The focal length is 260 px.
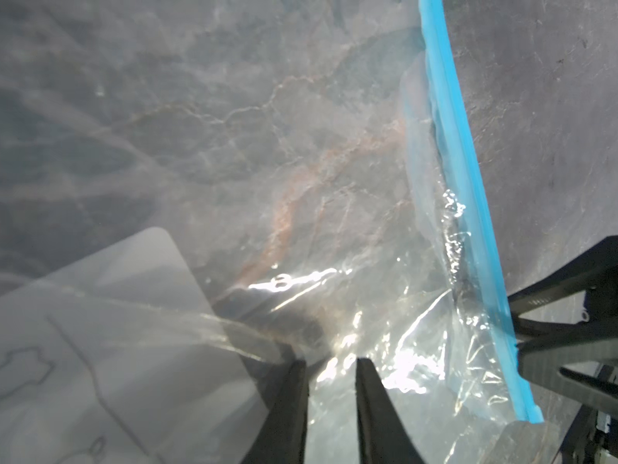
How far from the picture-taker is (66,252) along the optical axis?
6.9 centimetres

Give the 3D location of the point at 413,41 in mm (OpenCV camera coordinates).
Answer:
(50, -85, 120)

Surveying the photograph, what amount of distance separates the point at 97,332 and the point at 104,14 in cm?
7.6

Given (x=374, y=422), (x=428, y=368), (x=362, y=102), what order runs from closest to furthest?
(x=374, y=422), (x=362, y=102), (x=428, y=368)

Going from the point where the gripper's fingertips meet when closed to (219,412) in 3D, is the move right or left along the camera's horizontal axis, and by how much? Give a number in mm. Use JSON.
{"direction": "left", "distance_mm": 35}

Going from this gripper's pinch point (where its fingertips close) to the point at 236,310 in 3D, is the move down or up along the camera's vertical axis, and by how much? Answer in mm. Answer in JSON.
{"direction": "up", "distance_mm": 25}

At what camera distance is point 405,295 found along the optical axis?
0.414 feet

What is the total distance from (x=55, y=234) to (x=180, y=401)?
5.5 cm

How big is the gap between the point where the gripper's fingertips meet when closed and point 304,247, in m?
0.045

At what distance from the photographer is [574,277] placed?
0.125 meters

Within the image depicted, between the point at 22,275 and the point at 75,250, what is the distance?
0.034 ft

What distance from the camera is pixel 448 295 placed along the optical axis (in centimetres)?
14.2

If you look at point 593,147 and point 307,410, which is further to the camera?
point 593,147

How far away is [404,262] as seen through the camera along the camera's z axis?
125 millimetres

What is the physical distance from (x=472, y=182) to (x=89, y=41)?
6.42 inches

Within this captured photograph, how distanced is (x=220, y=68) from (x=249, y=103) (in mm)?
12

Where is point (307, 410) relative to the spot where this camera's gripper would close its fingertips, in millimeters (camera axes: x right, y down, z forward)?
(-6, 11, 2)

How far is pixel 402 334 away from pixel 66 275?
0.415ft

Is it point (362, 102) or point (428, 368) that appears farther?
point (428, 368)

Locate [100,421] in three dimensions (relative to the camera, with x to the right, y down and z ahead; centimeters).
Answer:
(-5.5, 4.7, 7.4)

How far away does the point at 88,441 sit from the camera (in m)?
0.073

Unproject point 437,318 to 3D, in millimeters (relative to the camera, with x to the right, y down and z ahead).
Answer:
(71, 44, 138)

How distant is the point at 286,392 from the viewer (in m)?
0.077

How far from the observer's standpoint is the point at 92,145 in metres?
0.070

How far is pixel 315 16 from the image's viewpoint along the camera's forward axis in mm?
96

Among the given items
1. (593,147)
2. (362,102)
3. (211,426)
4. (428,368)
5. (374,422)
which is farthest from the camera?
(593,147)
